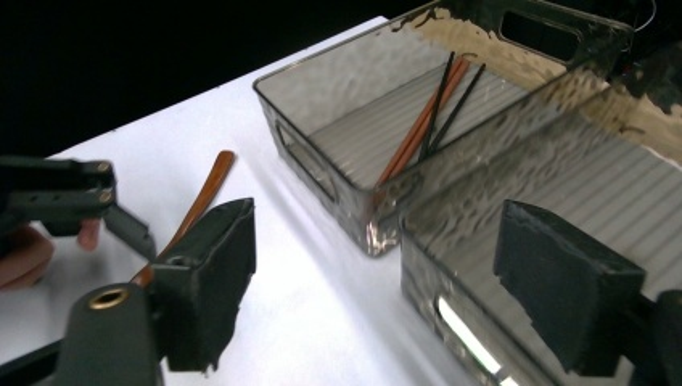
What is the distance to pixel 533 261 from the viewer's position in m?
0.081

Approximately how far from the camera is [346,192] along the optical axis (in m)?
0.210

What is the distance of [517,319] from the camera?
0.688 ft

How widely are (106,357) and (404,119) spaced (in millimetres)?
322

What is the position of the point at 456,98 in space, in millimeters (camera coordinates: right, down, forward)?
(117, -96, 351)

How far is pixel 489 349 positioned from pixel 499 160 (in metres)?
0.103

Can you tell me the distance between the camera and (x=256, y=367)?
0.213m

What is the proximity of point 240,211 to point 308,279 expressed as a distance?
0.170 meters

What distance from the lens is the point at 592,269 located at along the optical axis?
0.210ft

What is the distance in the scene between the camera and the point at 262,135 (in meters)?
0.354

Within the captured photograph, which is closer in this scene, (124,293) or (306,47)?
(124,293)

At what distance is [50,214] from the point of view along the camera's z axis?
0.195m

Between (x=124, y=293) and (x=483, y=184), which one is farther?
(x=483, y=184)

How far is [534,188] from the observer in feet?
0.873

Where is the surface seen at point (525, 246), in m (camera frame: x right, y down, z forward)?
(0.045, 0.013, 0.084)

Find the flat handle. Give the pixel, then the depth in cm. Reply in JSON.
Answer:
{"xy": [200, 197], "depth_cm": 30.2}

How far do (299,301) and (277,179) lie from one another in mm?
119

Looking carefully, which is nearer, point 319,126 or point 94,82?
point 319,126
